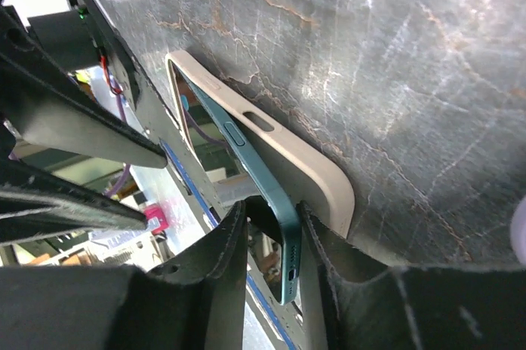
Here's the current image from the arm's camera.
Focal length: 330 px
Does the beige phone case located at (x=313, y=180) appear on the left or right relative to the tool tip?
right
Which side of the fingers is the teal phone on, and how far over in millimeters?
2 right
